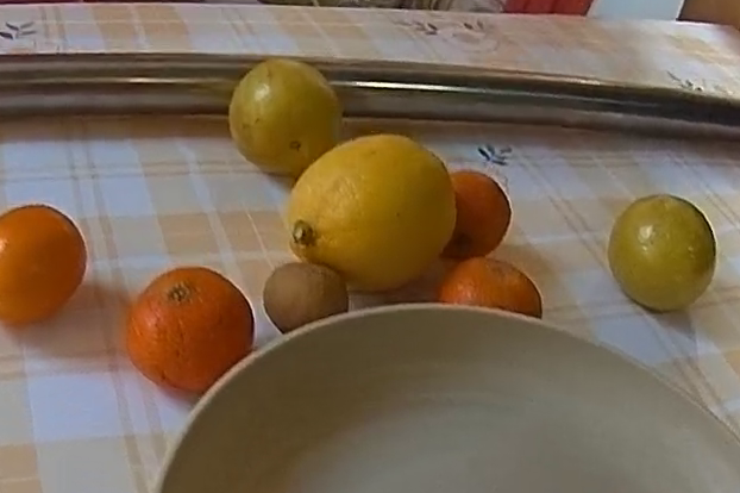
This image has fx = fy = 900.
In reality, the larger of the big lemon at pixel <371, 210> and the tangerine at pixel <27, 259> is the big lemon.
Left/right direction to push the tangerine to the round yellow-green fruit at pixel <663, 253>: right.
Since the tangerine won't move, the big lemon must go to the left in the image to meet it.
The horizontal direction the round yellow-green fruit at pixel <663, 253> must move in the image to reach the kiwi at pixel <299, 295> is left.
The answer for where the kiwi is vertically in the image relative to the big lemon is down.
